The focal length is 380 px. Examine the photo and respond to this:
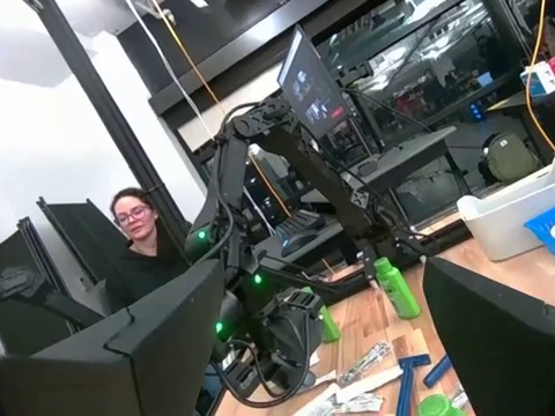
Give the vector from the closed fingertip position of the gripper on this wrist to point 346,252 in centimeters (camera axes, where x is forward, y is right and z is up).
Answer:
(102.7, 19.4, -11.6)

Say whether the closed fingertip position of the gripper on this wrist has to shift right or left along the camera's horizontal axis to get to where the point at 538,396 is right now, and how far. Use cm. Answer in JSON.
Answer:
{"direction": "right", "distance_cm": 3.0}

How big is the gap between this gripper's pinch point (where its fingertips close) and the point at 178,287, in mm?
45

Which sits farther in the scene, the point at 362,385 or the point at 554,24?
the point at 554,24

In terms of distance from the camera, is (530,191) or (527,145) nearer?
(530,191)

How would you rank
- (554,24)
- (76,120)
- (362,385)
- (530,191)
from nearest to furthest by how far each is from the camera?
(362,385)
(530,191)
(554,24)
(76,120)

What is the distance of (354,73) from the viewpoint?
11.708ft

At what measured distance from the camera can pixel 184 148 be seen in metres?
3.681

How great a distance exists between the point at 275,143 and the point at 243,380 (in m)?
0.364

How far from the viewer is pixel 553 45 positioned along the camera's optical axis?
2129mm

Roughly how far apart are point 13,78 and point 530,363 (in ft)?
12.329

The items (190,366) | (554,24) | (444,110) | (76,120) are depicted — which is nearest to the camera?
(190,366)

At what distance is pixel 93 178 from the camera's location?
3135mm

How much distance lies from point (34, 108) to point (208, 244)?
325.1 cm

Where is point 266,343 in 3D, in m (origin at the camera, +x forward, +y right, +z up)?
(0.498, -0.014, -0.180)

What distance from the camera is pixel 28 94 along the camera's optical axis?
9.907ft

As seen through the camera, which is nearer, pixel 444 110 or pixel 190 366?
pixel 190 366

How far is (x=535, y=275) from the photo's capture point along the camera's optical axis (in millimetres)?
473

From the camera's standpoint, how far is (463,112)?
3.458 m

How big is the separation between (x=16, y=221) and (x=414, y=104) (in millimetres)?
3465

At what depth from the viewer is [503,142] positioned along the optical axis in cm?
323.5

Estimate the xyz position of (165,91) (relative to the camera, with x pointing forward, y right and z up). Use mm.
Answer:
(3637, -1060, 1109)

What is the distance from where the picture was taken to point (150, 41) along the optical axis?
3584mm

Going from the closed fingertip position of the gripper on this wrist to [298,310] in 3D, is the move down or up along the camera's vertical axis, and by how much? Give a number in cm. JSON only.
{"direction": "down", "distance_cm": 12.3}

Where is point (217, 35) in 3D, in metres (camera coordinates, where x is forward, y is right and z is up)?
(3.499, -0.546, 1.599)

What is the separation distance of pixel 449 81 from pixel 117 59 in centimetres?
313.3

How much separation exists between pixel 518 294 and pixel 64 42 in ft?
2.880
